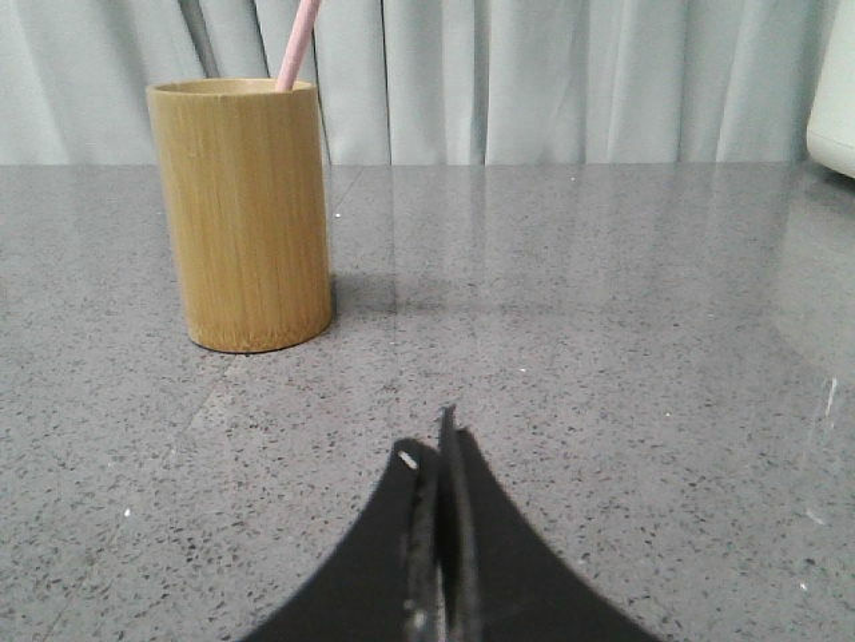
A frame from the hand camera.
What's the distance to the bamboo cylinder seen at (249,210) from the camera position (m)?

0.315 metres.

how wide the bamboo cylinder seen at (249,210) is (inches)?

It measures about 3.0 inches.

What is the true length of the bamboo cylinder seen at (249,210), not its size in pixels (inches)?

It measures roughly 5.9 inches.

